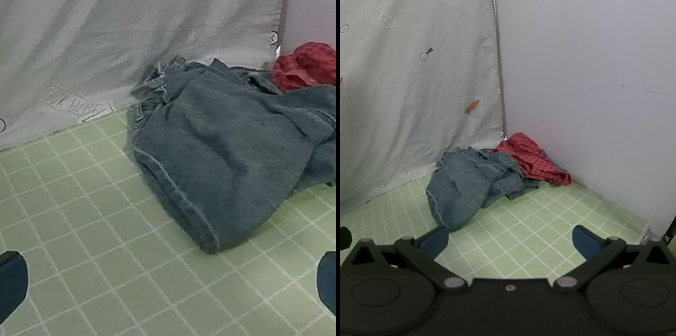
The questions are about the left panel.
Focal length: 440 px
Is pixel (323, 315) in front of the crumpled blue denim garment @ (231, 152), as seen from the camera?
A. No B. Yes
B

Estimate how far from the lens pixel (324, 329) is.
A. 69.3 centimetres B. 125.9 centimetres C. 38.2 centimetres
C

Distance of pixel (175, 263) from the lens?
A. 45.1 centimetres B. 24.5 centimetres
A

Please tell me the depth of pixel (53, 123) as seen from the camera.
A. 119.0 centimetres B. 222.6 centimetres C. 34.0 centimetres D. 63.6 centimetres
D

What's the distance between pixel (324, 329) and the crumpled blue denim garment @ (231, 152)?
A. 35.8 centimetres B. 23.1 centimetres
B

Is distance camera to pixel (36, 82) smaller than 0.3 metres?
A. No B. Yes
A

